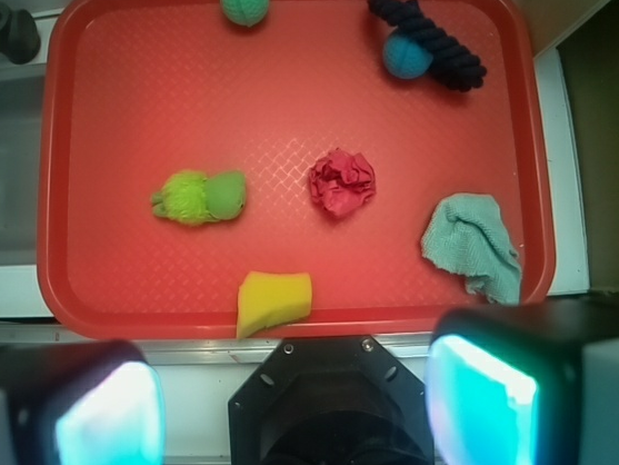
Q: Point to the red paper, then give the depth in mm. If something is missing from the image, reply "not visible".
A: (342, 181), 263 mm
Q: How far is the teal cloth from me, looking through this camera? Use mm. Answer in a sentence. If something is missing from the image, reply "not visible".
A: The distance between the lens and the teal cloth is 281 mm.
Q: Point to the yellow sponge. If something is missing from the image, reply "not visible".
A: (273, 300)
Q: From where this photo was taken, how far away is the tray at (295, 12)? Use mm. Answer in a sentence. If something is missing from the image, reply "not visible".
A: The distance from the camera to the tray at (295, 12) comes out to 315 mm.
